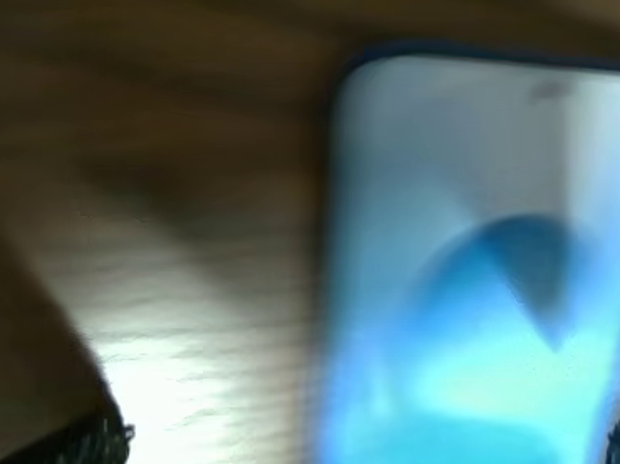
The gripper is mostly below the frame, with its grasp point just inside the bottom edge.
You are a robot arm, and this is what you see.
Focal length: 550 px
- what sideways move puts the gripper in line with the phone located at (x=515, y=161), in cm?
- Right 2.8 cm
- In the wrist image, what vertical offset does the phone have from the end effector's pointing axis, in cm?
- Up 4.3 cm
